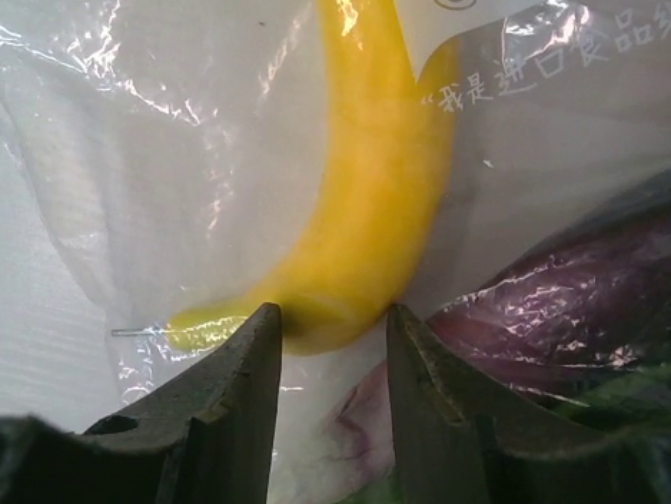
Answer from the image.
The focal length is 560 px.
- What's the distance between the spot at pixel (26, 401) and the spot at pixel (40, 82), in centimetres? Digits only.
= 10
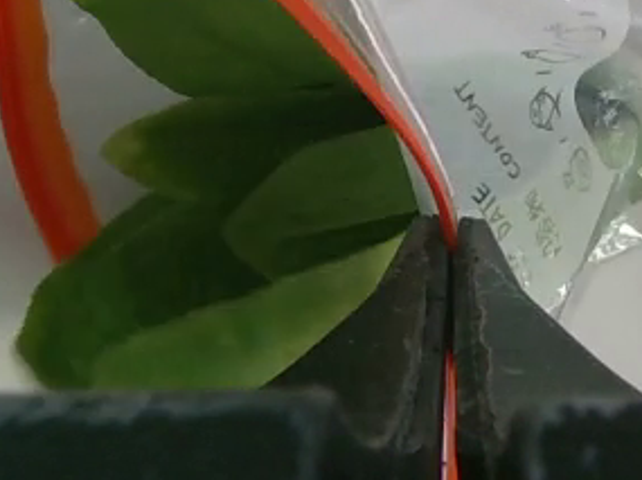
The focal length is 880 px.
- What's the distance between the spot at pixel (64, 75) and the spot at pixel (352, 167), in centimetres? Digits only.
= 6
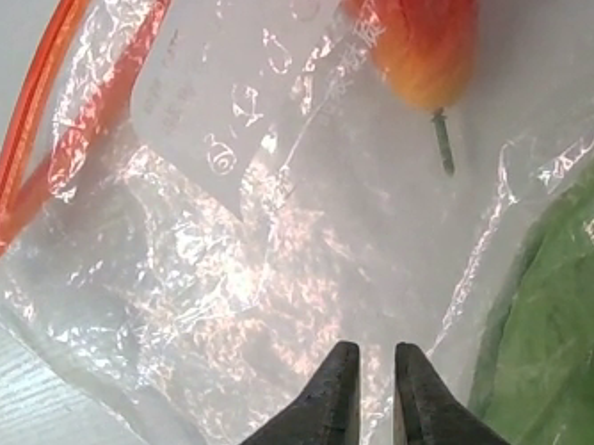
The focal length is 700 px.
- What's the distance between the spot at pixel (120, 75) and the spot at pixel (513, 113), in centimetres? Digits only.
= 13
